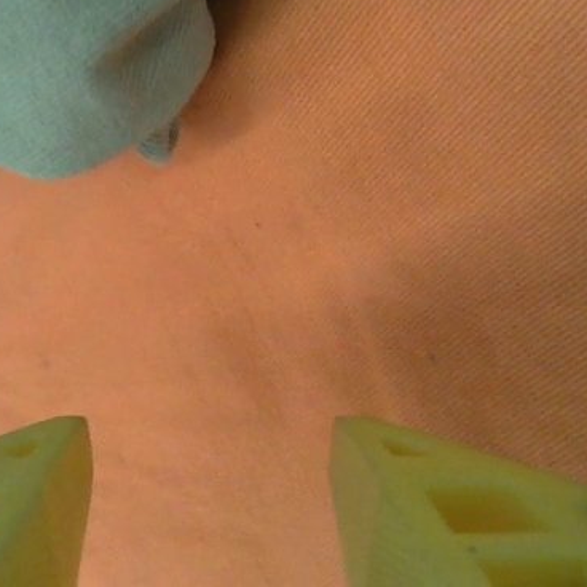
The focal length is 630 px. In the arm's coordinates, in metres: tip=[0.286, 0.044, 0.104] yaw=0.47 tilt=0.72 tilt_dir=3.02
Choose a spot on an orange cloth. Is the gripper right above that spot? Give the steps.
Orange cloth: at (433, 211)
Going straight down, the gripper lands at: (381, 342)
Offset right in the image ≈ 0.012 m
Offset up in the image ≈ 0.031 m
Image right, in the arm's axes = (cos(yaw), sin(yaw)) = (cos(0.47), sin(0.47)) = (0.892, 0.453)
Image up, in the arm's axes = (-sin(yaw), cos(yaw)) = (-0.453, 0.892)
Move = offset right × image right + offset up × image up = 0.012 × (0.892, 0.453) + 0.031 × (-0.453, 0.892) = (-0.003, 0.033) m
New position = tip + move = (0.286, 0.044) + (-0.003, 0.033) = (0.283, 0.077) m
Length of the move = √((-0.003)² + 0.033²) = 0.033 m
Lined up (within 0.02 m)? 0.033 ≥ 0.02, so no
